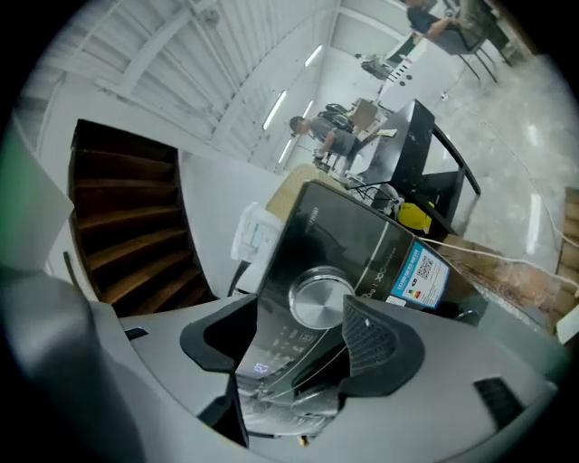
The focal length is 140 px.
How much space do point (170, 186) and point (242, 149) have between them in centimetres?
233.7

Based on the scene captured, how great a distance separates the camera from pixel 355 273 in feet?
0.424

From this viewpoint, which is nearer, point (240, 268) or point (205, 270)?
point (240, 268)

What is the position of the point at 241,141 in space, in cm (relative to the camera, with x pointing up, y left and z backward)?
(204.7, 123.9, -270.2)

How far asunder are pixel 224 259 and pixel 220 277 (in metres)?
0.271

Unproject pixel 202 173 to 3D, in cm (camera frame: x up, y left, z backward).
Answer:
(71.4, 115.6, -144.0)

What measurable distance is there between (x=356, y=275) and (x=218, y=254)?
179.6 cm

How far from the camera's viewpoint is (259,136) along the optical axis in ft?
10.838

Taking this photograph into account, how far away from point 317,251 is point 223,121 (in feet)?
9.095

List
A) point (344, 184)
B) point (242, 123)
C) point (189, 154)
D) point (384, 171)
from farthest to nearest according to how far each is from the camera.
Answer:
point (242, 123)
point (189, 154)
point (344, 184)
point (384, 171)

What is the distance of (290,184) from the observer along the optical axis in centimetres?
94.1

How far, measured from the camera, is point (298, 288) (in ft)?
0.394

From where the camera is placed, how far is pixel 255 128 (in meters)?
2.910

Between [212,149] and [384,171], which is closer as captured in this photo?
[384,171]

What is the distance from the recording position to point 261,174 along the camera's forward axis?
1662 mm

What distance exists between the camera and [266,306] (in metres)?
0.137

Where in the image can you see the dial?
(318, 299)

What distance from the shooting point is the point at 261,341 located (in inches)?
5.71
